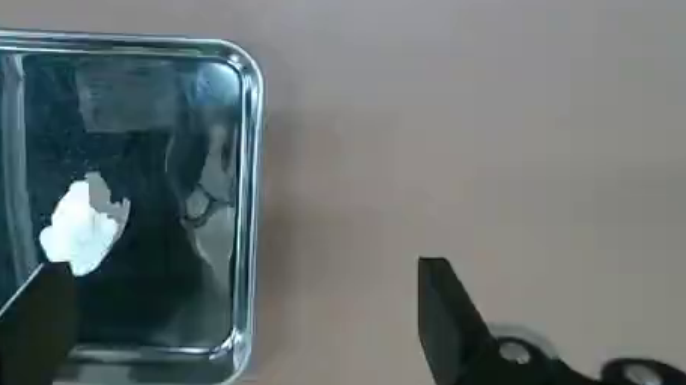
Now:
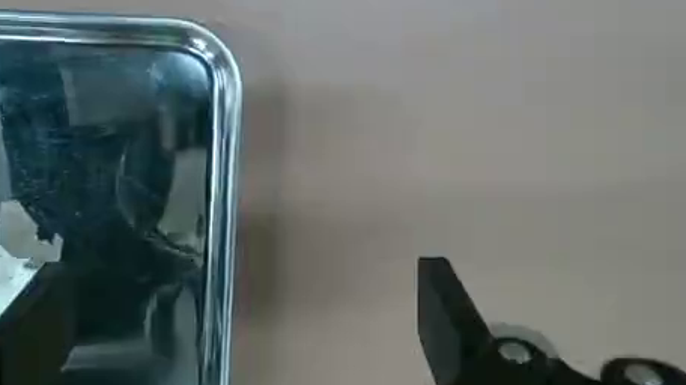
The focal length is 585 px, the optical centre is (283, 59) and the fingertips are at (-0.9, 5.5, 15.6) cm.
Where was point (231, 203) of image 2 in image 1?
[255, 186]
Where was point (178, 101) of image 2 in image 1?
[216, 102]
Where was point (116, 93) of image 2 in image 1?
[172, 94]
